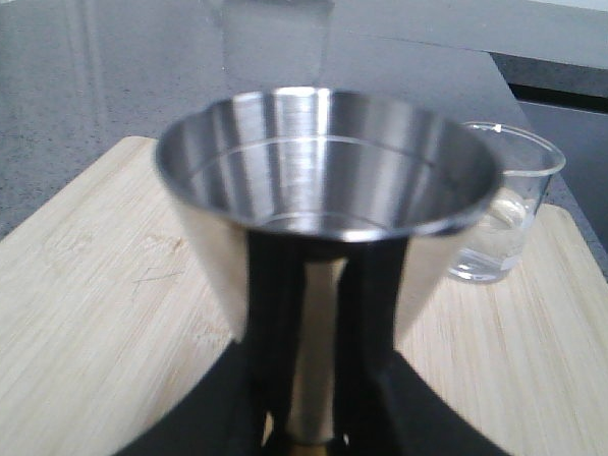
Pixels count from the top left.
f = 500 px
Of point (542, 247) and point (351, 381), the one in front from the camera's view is point (351, 381).
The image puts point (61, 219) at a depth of 9.5 inches.
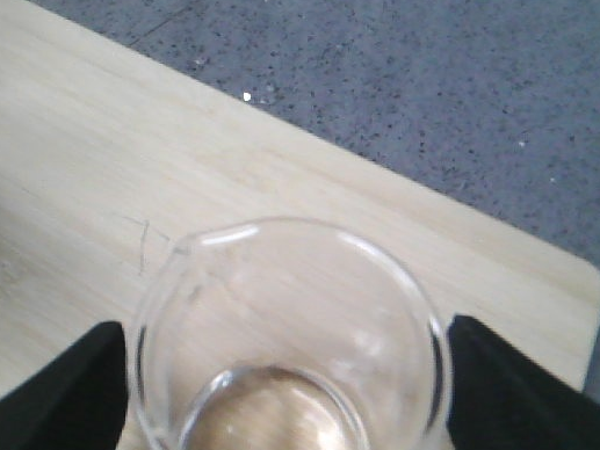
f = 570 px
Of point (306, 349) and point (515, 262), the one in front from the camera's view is point (306, 349).
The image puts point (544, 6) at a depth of 12.7 inches.
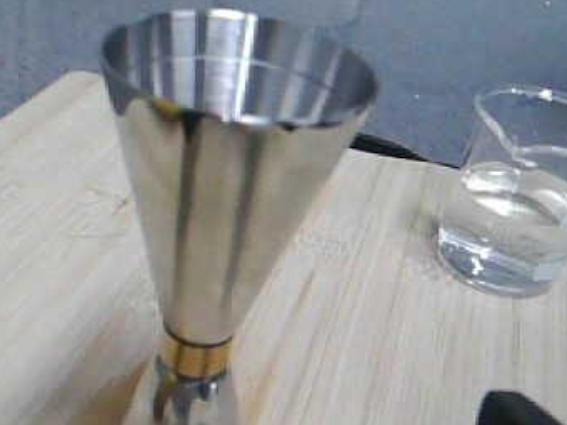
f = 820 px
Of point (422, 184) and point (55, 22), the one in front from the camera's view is point (422, 184).
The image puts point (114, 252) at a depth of 10.9 inches.
